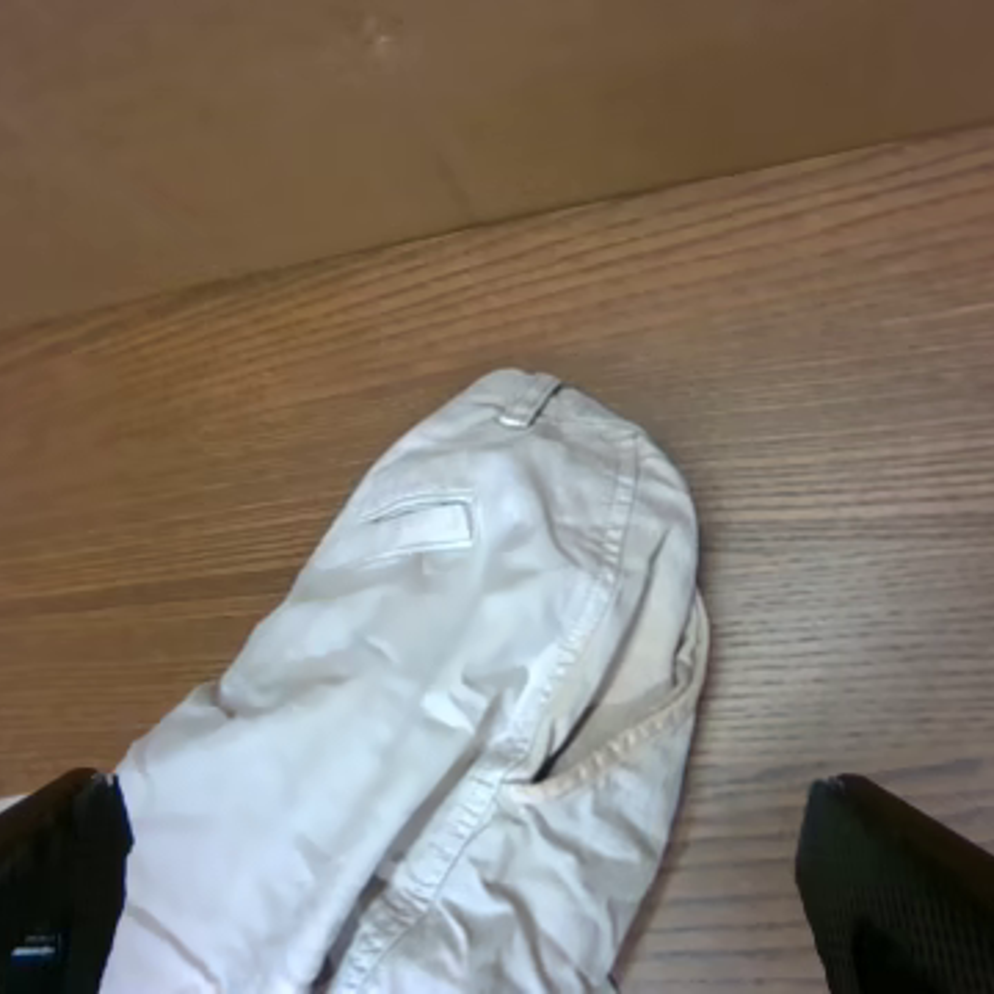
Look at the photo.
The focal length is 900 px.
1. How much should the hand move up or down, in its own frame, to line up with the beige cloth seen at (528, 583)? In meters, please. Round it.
0.09 m down
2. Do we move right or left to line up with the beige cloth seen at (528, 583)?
right
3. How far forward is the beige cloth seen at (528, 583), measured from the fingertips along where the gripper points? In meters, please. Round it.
0.20 m
